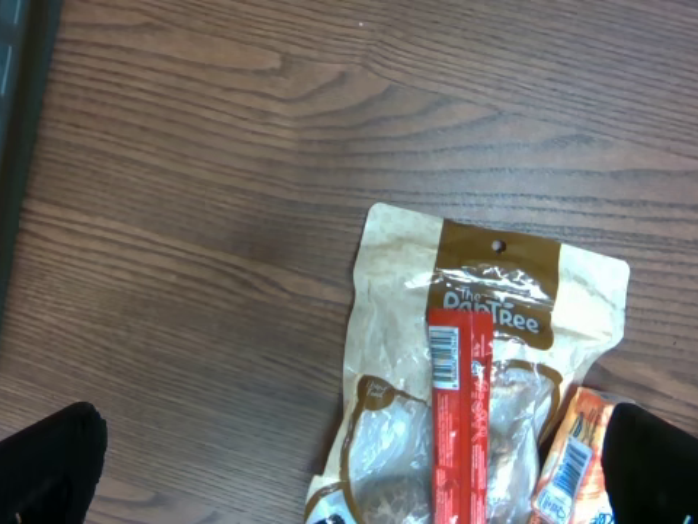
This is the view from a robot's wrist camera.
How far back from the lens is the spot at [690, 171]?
Approx. 26.9 centimetres

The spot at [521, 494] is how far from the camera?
Approx. 26.0 centimetres

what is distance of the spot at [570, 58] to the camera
Approx. 26.8 centimetres

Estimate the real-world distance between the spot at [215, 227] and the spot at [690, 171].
Approx. 27.8 centimetres

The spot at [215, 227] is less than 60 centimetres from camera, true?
Yes

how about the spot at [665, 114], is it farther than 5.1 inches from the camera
Yes

